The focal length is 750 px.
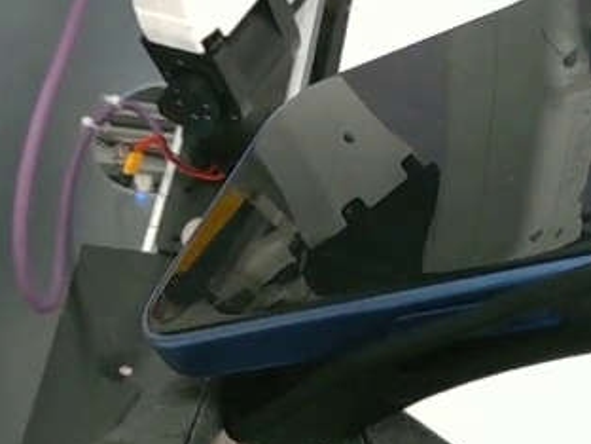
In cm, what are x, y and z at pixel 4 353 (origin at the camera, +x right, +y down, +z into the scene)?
(-20.0, 9.1, 50.7)

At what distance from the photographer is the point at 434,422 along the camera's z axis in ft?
1.520

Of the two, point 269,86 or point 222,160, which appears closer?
point 269,86

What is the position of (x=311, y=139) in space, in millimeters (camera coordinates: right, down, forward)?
(3, -15, 139)

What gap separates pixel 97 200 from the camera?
558 millimetres

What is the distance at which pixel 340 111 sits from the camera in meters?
0.143

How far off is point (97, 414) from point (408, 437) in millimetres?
424

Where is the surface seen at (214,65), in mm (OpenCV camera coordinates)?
(-45, -88, 428)

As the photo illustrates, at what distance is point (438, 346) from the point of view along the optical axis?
87 mm

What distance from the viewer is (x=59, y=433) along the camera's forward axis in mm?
477

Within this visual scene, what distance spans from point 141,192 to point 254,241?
453mm

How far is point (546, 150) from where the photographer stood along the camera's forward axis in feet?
0.315

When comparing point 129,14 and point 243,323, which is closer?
point 243,323

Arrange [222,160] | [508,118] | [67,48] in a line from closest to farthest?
1. [508,118]
2. [222,160]
3. [67,48]

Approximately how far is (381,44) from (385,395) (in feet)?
1.759

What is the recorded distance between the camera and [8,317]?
519 mm

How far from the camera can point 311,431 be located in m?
0.104

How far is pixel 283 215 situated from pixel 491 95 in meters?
0.037

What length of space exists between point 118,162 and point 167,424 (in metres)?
0.485

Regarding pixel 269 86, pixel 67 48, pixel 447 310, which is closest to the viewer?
pixel 447 310

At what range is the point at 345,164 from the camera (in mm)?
123
